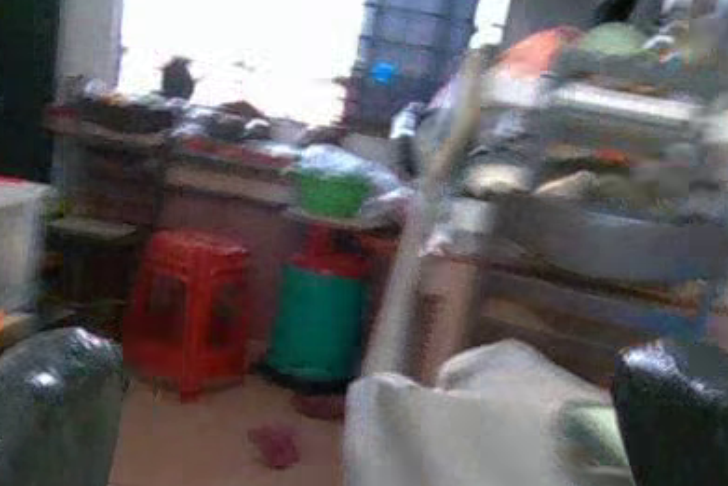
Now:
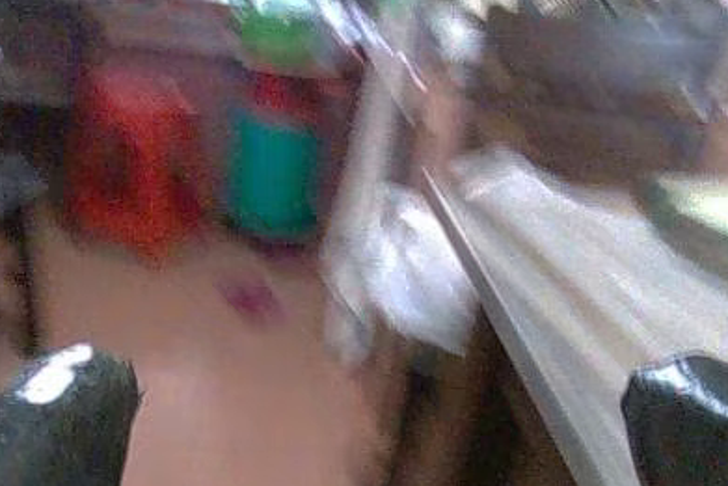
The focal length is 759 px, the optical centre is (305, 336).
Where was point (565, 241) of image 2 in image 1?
[453, 430]
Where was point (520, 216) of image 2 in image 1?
[425, 402]
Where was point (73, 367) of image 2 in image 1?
on the gripper
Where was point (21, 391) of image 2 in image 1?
on the gripper
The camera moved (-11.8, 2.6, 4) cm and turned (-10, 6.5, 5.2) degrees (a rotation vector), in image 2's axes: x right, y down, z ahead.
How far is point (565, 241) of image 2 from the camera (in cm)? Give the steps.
Same point in image 1: (453, 430)
Lens distortion: small
Without the rotation = (453, 430) rotated by (10, -6.5, -5.2) degrees = (366, 287)
Parallax in x = 366 − 565 = -199 px
Pixels from centre = 366 − 305 = 61 px
Depth = (focal length × move right − pixels from centre × move ahead) / parallax = (759 × (-11.8) − 61 × 4) / (-199) = (-8956.2 − 244) / (-199) = -9200.2 / (-199) = 46.2 cm
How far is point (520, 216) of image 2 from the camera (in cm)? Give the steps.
Same point in image 1: (425, 402)
Lens distortion: small
Without the rotation = (425, 402) rotated by (10, -6.5, -5.2) degrees = (337, 262)
Parallax in x = 337 − 520 = -183 px
Pixels from centre = 337 − 305 = 32 px
Depth = (focal length × move right − pixels from centre × move ahead) / parallax = (759 × (-11.8) − 32 × 4) / (-183) = (-8956.2 − 128) / (-183) = -9084.2 / (-183) = 49.6 cm
